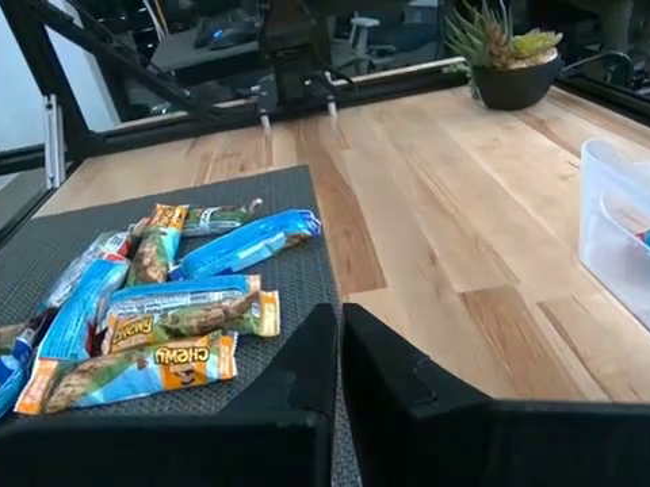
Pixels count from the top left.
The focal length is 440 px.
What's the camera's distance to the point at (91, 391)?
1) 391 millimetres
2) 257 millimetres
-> 2)
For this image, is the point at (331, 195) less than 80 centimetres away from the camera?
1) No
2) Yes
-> 2)
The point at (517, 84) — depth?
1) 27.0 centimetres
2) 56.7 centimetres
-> 2)
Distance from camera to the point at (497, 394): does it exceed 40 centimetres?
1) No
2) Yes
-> 1)
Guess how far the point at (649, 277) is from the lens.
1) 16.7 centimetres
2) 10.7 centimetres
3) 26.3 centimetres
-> 3)
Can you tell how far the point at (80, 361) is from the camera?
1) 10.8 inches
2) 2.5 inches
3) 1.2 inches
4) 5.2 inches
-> 1)
